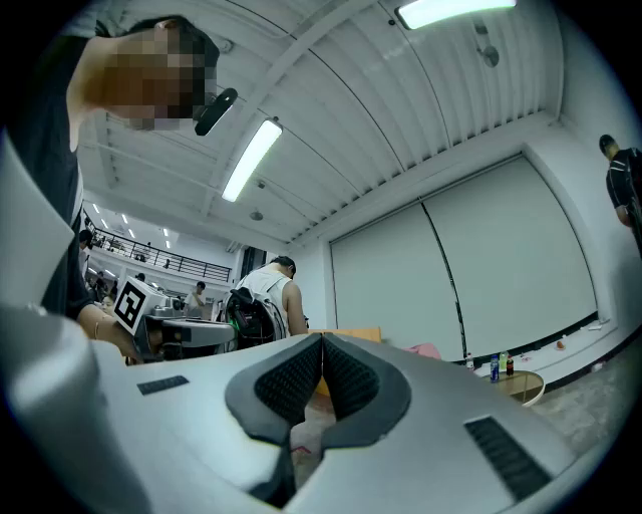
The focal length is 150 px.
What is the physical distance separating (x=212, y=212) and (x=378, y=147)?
2.847 meters

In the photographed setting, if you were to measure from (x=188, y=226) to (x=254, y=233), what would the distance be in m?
4.722

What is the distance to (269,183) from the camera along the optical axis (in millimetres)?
1947

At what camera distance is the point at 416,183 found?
1.655m

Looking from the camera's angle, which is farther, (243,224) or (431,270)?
(243,224)

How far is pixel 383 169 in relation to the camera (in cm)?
179.8

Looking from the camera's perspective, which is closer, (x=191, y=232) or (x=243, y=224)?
(x=243, y=224)

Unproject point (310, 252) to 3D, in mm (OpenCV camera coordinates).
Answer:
(-230, -113, 2981)

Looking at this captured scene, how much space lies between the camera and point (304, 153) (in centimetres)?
158.1

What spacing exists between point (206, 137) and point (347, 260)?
262.4 centimetres

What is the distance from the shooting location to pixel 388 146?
1.472 meters

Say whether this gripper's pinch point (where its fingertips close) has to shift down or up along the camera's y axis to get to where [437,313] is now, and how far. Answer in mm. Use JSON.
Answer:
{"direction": "down", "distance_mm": 562}

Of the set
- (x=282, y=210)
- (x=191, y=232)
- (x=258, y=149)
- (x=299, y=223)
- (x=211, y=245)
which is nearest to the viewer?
(x=258, y=149)

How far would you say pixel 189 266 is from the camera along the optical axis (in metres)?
5.545

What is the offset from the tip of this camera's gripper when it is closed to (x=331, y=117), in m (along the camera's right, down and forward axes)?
(0.104, -1.489, 1.106)

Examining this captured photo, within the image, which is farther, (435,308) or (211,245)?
(211,245)

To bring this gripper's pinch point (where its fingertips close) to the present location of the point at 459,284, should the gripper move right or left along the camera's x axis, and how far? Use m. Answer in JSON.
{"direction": "right", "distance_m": 1.493}

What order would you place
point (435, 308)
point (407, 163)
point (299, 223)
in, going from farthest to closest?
1. point (299, 223)
2. point (407, 163)
3. point (435, 308)

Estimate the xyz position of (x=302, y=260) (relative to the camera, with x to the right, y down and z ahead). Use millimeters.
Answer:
(-406, 49, 3096)

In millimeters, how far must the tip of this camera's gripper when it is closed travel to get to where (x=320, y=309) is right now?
2406

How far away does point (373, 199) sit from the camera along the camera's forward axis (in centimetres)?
208.8

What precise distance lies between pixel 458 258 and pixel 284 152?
2.353m

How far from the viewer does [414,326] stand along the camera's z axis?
4.961 ft

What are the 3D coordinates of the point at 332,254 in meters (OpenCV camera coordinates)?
(0.197, -0.069, 2.810)

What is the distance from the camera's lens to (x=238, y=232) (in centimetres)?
277.7

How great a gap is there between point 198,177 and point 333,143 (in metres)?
1.905

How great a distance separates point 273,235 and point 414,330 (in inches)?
119.75
